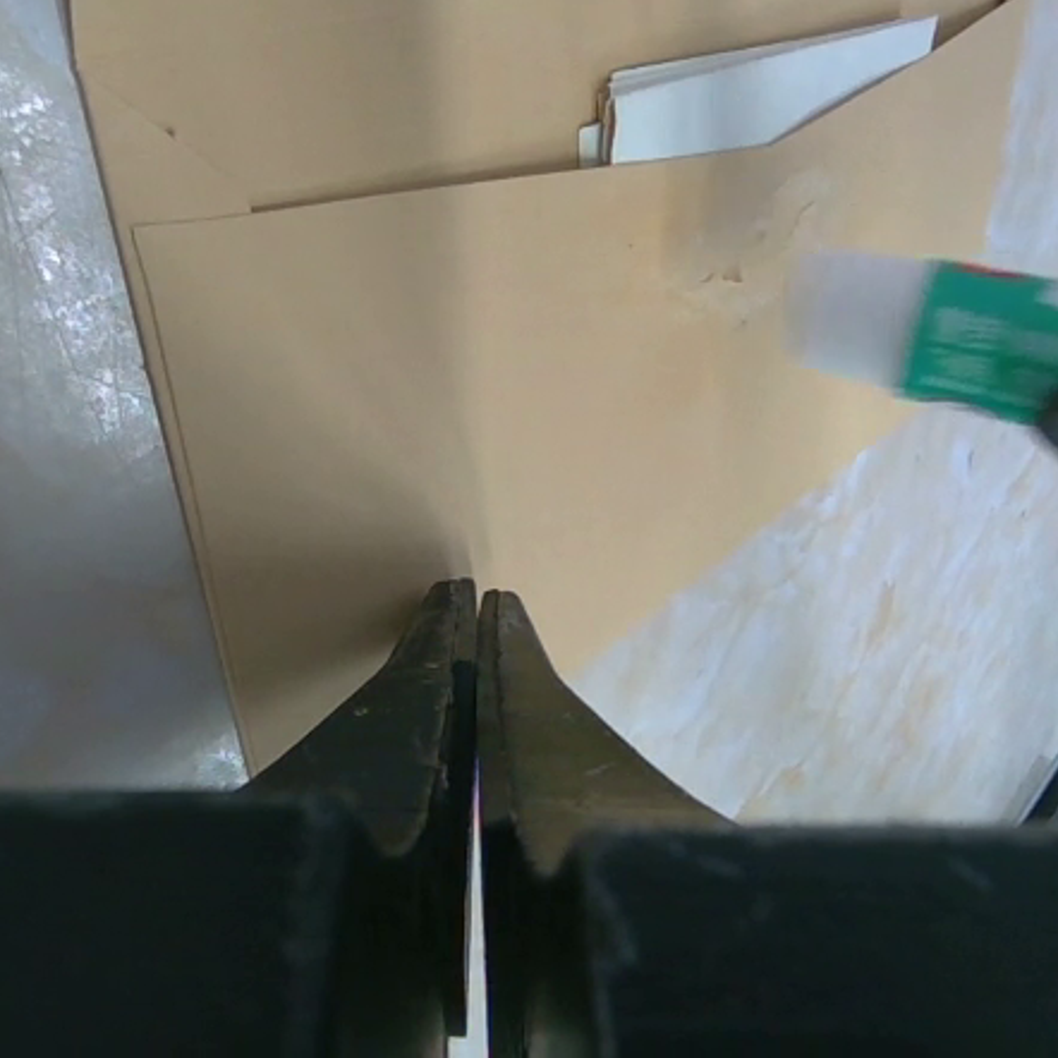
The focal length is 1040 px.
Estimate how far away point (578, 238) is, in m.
0.15
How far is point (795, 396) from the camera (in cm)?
21.3
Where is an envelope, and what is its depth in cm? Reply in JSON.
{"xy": [479, 386], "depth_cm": 14.4}
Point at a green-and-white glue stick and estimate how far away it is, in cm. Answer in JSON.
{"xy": [965, 333], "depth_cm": 13.3}
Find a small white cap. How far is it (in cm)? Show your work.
Position in the image: (853, 293)
Opposite edges: (789, 294), (912, 325)
Size in the image = sqrt((912 - 789)^2 + (325 - 294)^2) = 127 px
Actual size: about 1.8 cm
Depth = focal length * actual size / size in the image = 1040 * 1.8 / 127 = 14.7 cm
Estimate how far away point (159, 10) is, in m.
0.10
